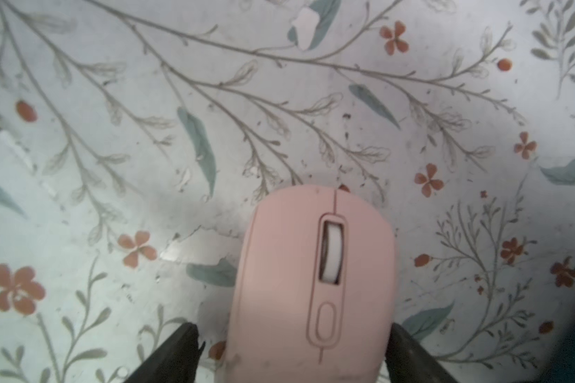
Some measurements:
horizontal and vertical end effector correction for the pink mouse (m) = right by 0.006; up by 0.030
